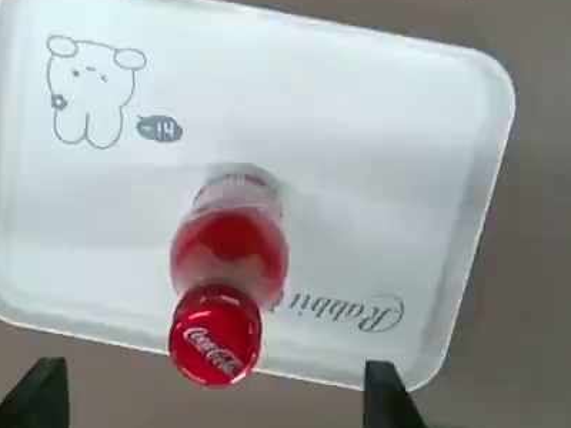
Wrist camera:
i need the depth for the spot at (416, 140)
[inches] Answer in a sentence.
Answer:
The spot at (416, 140) appears at a camera distance of 13.2 inches.
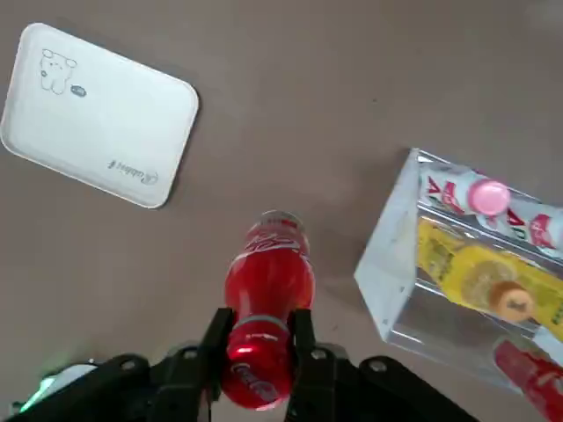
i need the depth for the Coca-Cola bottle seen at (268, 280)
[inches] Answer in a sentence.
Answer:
The Coca-Cola bottle seen at (268, 280) appears at a camera distance of 6.5 inches.
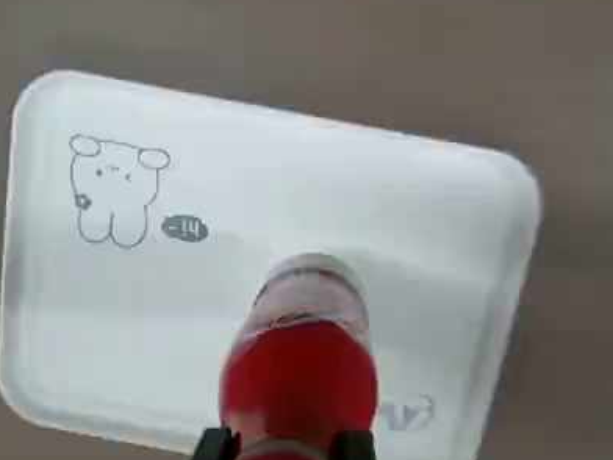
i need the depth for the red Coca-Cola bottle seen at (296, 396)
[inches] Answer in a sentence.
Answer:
The red Coca-Cola bottle seen at (296, 396) appears at a camera distance of 6.6 inches.
